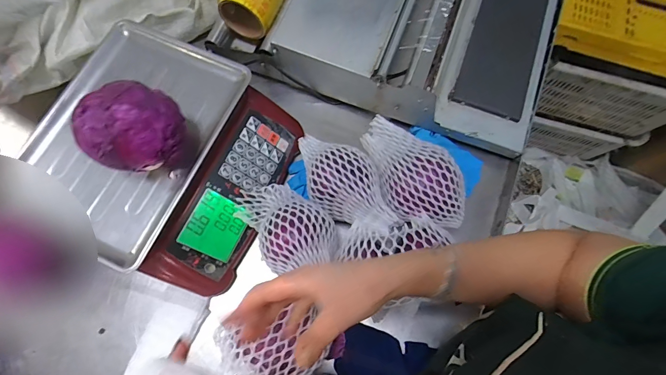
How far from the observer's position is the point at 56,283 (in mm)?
531

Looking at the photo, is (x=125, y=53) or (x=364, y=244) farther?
(x=125, y=53)

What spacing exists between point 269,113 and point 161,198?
8.68 inches

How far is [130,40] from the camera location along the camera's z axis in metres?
0.53

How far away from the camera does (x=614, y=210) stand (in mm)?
1388

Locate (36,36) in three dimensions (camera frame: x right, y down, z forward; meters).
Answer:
(-0.490, -0.250, 0.571)

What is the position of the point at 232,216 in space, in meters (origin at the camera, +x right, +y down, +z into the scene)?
(-0.155, 0.044, 0.535)

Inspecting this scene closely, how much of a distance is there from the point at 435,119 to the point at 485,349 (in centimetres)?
38.3

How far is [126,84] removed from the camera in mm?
417

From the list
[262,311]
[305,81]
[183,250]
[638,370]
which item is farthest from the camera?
[305,81]

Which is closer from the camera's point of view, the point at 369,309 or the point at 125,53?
the point at 369,309

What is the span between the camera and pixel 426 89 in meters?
0.52

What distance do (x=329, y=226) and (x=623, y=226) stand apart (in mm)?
1544

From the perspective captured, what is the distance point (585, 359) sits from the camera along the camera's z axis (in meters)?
0.23

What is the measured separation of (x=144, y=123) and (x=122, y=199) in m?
0.13

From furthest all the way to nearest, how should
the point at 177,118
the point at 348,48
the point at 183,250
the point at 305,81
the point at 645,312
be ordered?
the point at 305,81, the point at 348,48, the point at 183,250, the point at 177,118, the point at 645,312

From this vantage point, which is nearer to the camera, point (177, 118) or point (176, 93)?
point (177, 118)

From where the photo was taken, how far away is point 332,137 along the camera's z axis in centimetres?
73.0

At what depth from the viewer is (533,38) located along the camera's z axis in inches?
24.31

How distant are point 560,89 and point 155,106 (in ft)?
3.68

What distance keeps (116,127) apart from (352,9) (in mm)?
401

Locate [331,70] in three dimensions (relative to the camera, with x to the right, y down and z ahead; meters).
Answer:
(-0.002, -0.192, 0.564)

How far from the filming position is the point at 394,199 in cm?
52.3
